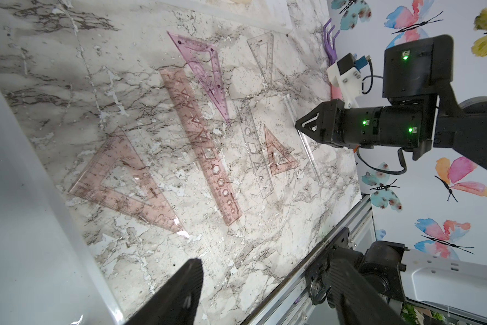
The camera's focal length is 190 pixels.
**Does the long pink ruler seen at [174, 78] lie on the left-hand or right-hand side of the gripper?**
left

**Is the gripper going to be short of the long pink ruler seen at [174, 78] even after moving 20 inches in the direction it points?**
no

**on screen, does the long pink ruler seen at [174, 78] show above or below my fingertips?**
above

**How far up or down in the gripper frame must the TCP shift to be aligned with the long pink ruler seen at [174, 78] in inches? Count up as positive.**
2.8

